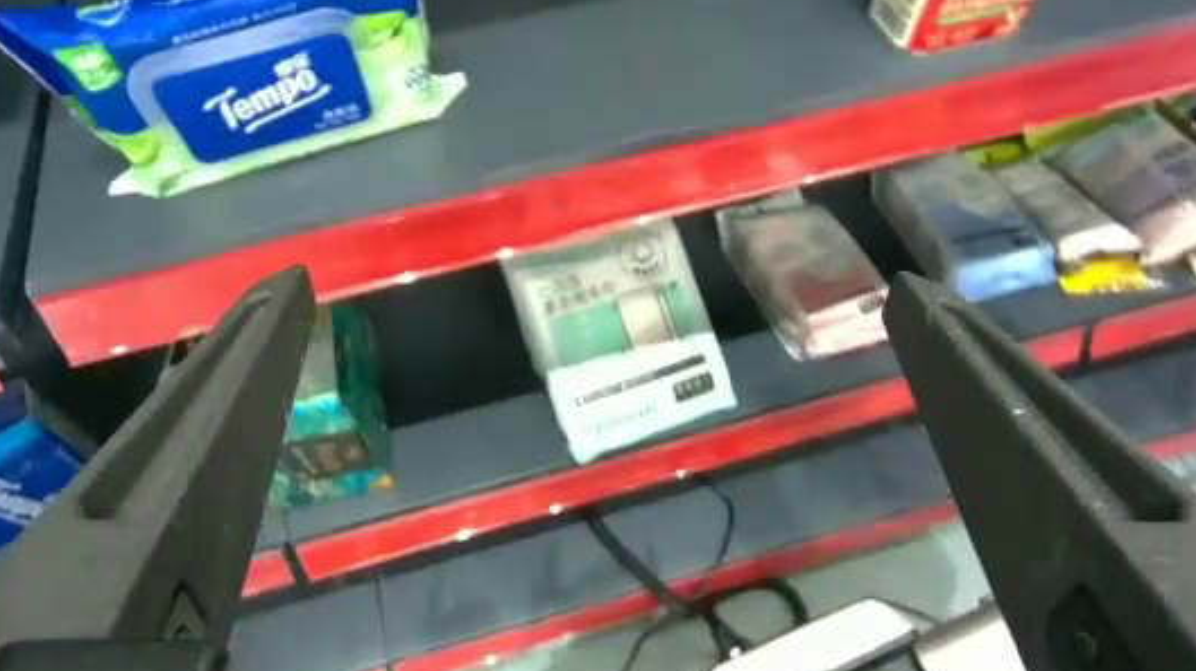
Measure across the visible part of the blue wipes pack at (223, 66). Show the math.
True span ≈ 18.0 cm
Endpoints: (67, 106), (425, 15)
Span in the image = √((425 - 67)² + (106 - 15)²) = 369 px
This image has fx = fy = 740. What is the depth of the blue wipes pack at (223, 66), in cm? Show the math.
Distance = focal length × true span / span in the image = 740 × 18.0 / 369 = 36.1 cm
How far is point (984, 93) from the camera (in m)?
0.428
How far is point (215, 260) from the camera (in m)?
0.387
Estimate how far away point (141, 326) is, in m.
0.397
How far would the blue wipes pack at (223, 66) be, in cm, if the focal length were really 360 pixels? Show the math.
Distance = focal length × true span / span in the image = 360 × 18.0 / 369 = 17.6 cm
